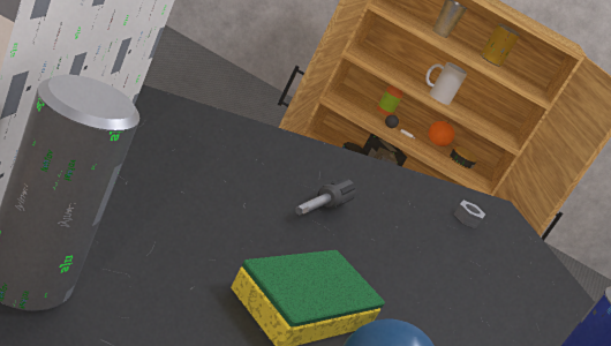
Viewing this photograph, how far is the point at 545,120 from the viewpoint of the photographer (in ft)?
6.118

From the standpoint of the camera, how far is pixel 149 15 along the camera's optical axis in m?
0.511

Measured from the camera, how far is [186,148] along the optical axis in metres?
0.669

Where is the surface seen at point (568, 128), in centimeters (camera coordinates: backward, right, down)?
(-173.9, 68.9, -11.6)

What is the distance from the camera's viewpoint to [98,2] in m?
0.425

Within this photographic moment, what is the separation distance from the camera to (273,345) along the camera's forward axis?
1.562ft

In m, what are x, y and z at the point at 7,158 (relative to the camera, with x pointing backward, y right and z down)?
(-0.420, -0.177, -0.008)

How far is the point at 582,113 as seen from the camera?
1.704m

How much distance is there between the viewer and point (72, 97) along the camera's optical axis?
14.24 inches

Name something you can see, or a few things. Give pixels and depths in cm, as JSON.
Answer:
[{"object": "sponge", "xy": [306, 296], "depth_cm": 49.2}, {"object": "screwdriver", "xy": [330, 196], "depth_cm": 67.7}]

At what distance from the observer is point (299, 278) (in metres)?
0.508
